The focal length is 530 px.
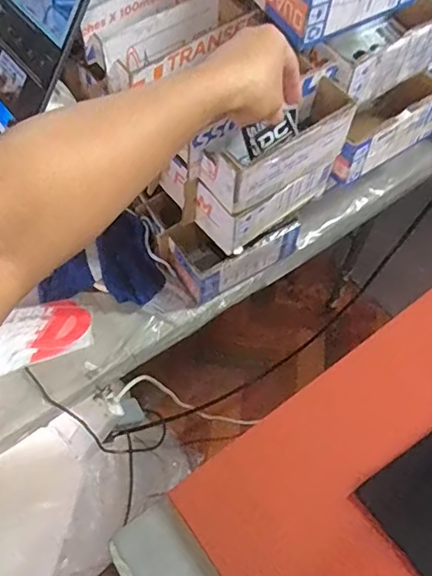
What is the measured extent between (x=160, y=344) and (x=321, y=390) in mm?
256

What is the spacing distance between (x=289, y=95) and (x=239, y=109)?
0.362 ft

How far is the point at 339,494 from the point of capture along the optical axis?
47.5cm

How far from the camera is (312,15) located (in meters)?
0.55

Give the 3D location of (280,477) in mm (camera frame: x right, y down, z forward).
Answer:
(57, 171, 481)

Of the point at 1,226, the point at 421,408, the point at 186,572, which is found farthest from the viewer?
the point at 421,408

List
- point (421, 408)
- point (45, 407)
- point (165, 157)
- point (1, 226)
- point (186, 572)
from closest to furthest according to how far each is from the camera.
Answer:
point (1, 226) < point (165, 157) < point (186, 572) < point (421, 408) < point (45, 407)

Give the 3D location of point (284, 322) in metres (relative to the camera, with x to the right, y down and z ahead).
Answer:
(0.199, 0.104, 1.592)

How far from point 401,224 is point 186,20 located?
2.275 feet

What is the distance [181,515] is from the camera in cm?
47.0

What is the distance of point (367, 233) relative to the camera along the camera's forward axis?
1.23 metres

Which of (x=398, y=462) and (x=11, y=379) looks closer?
(x=398, y=462)

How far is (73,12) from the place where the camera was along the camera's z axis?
0.61m

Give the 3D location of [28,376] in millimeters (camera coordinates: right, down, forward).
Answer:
(-242, 114, 663)

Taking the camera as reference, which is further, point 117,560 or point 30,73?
point 30,73

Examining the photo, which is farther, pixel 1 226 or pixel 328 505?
pixel 328 505

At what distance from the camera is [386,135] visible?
26.41 inches

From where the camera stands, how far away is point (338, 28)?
1.922 ft

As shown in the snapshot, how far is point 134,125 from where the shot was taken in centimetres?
34.7

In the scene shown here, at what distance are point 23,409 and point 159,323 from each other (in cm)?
20.3

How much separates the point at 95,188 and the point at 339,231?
531 millimetres

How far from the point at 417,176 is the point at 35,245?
674 millimetres

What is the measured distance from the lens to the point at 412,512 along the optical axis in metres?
0.47
